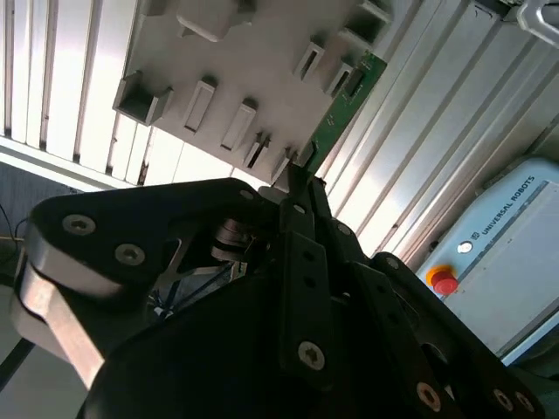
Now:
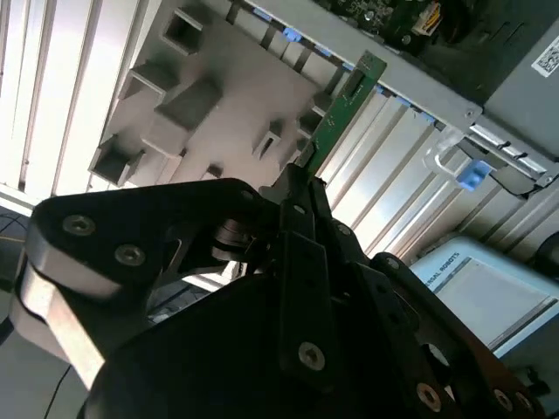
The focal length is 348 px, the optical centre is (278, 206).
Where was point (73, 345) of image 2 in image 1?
on the gripper
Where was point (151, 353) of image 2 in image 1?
on the gripper
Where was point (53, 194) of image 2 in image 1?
[76, 153]
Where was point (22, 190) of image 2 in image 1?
[44, 150]
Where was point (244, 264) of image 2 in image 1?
on the gripper
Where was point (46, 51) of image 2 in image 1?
out of view
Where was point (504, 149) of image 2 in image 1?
out of view
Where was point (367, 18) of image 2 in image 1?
out of view
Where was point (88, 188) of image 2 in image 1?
[112, 144]
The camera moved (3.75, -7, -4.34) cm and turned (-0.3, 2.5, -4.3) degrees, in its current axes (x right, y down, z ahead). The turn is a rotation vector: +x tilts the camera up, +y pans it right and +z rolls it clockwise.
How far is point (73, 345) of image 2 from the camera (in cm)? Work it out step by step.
In image 1: it moves with the camera, so can't triangulate
Estimated depth ≈ 6.9 cm
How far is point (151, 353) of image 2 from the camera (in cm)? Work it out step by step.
In image 1: it moves with the camera, so can't triangulate
Estimated depth ≈ 6.0 cm
